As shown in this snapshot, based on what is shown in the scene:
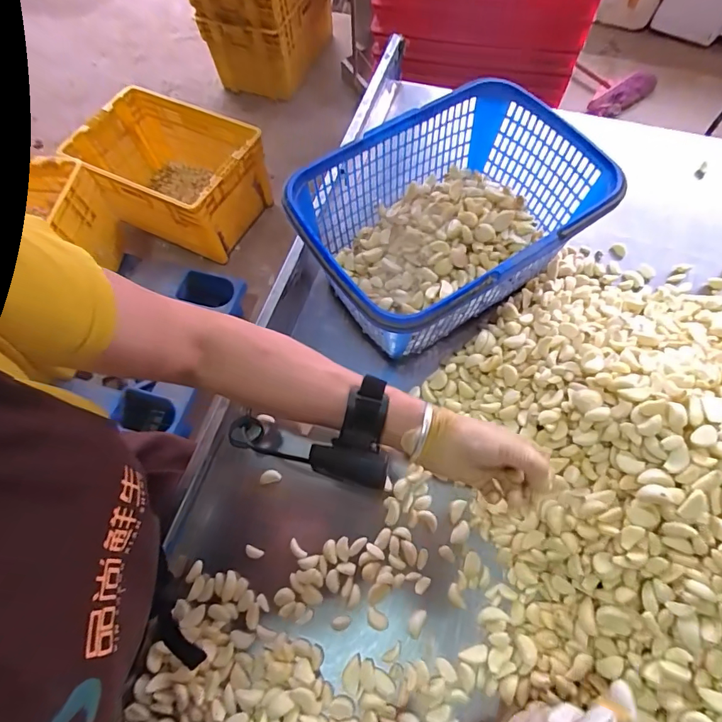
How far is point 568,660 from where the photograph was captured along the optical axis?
418 mm

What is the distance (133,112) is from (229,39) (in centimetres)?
58.4

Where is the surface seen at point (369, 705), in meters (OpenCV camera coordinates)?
(0.008, 0.328, 0.414)

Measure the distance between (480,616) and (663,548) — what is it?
0.18 m

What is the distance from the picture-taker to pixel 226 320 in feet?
1.22

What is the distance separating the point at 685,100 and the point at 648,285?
2.15m

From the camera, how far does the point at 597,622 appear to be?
41.3 cm

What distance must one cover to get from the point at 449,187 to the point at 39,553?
573 millimetres

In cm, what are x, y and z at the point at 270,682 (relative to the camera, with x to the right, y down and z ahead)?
(-8.8, 31.3, 42.3)

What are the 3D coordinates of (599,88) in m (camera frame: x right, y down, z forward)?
(1.053, -1.204, 1.927)

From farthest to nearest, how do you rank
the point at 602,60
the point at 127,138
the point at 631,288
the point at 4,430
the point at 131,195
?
1. the point at 602,60
2. the point at 127,138
3. the point at 131,195
4. the point at 631,288
5. the point at 4,430

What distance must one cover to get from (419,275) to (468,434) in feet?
0.81

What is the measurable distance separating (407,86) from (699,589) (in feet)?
2.70

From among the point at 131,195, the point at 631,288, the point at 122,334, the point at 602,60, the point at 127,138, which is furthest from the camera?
the point at 602,60

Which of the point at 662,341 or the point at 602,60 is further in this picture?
the point at 602,60

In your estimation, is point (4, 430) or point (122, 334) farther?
point (122, 334)

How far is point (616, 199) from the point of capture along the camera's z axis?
17.87 inches

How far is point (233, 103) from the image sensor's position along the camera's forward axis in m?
2.19

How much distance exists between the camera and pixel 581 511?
432 millimetres

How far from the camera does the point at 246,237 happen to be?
1.71 m

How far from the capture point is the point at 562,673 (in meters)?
0.42

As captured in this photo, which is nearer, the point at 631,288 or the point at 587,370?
the point at 587,370

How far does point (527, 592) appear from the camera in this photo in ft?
1.46
